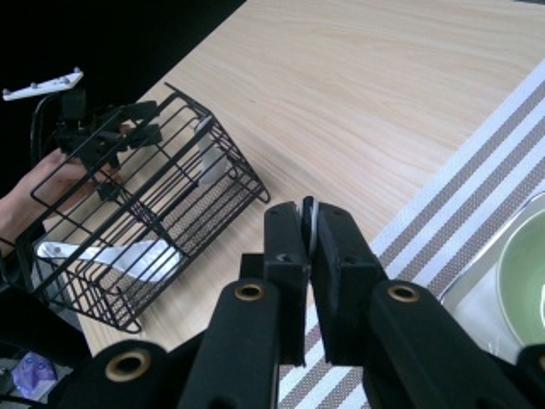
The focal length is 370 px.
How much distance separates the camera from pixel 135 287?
0.415 metres

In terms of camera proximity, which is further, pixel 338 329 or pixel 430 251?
pixel 430 251

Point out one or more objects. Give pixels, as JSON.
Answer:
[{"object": "spoon handle", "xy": [312, 224]}]

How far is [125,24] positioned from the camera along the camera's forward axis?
0.858 meters

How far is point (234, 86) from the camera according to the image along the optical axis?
547 millimetres

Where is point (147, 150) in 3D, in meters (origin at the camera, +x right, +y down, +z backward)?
(-0.186, -0.080, -0.547)

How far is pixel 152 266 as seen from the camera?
35.8cm

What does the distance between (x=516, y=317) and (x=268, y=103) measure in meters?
0.375

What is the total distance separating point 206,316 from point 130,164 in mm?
290

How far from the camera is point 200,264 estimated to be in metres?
0.398

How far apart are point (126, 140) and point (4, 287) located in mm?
247

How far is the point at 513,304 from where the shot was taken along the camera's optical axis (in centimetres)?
21.9

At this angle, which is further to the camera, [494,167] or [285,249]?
[494,167]

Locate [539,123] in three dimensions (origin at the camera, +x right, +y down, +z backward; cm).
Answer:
(23.5, -7.2, -32.8)

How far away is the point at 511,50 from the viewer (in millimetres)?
381

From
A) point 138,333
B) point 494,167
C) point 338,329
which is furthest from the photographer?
point 138,333

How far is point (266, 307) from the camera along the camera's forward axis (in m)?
0.065

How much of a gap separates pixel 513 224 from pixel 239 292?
0.291m
